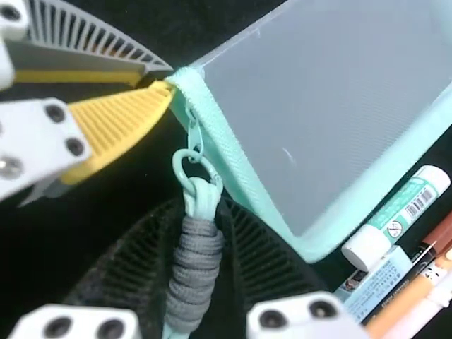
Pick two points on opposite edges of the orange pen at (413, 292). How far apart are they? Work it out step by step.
True size ≈ 1.2 cm
Endpoints: (407, 286), (421, 300)
Size in the image = √((421 − 407)² + (300 − 286)²) = 20 px
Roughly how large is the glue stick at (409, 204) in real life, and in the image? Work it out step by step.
True size ≈ 8.3 cm
Endpoints: (351, 262), (443, 171)
Size in the image = √((443 − 351)² + (262 − 171)²) = 129 px
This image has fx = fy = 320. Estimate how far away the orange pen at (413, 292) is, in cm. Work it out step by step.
Distance from the camera = focal length × true size ÷ size in the image = 320 × 1.2 ÷ 20 = 19.2 cm
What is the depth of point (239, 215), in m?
0.112
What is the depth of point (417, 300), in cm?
19.2
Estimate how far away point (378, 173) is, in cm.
19.8
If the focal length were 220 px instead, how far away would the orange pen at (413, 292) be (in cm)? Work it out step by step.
Distance from the camera = focal length × true size ÷ size in the image = 220 × 1.2 ÷ 20 = 13.2 cm
